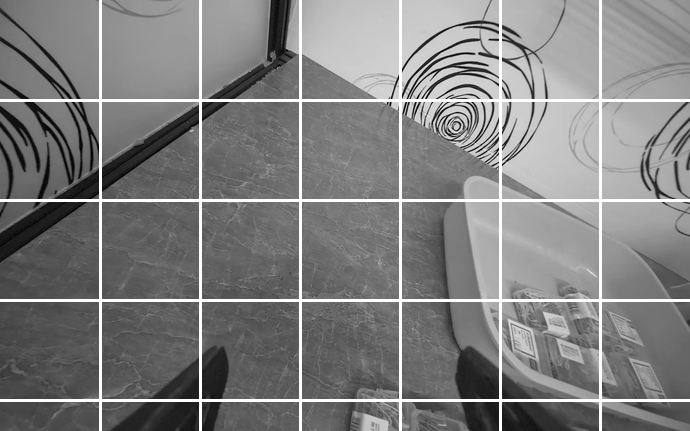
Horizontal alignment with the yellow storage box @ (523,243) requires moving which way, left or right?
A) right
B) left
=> A
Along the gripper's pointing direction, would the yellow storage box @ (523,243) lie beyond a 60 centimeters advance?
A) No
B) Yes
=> A
